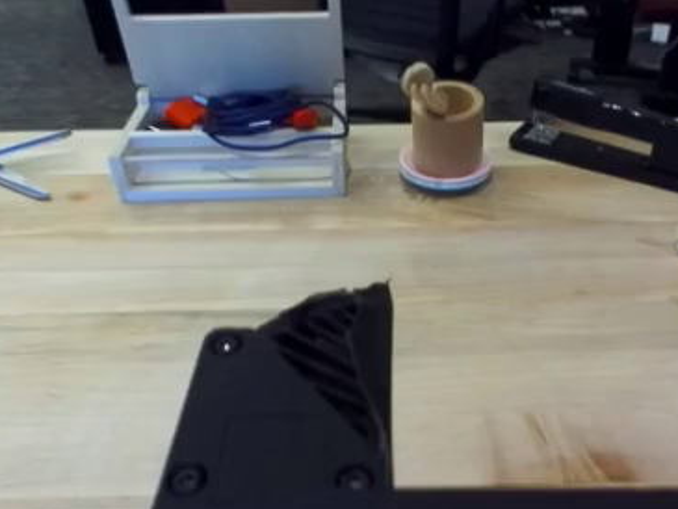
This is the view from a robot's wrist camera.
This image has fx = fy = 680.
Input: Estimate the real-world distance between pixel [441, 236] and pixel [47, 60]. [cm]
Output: As the crow flies, pixel [441, 236] to pixel [47, 60] is 321.4 cm.
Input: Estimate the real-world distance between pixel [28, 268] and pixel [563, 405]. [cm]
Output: As the crow flies, pixel [28, 268] to pixel [563, 405] is 38.0 cm.
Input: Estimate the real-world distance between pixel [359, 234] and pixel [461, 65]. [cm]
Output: As the crow flies, pixel [359, 234] to pixel [461, 65] is 156.9 cm.
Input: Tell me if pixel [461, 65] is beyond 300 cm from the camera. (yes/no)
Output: no
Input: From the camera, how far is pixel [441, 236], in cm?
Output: As far as I can tell, pixel [441, 236] is 50.6 cm from the camera.
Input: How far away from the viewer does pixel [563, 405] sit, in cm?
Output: In this image, the depth of pixel [563, 405] is roughly 36.9 cm.
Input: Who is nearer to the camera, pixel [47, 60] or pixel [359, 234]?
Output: Between pixel [47, 60] and pixel [359, 234], the lens is nearest to pixel [359, 234].
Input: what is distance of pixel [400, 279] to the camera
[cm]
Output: Pixel [400, 279] has a depth from the camera of 46.8 cm.
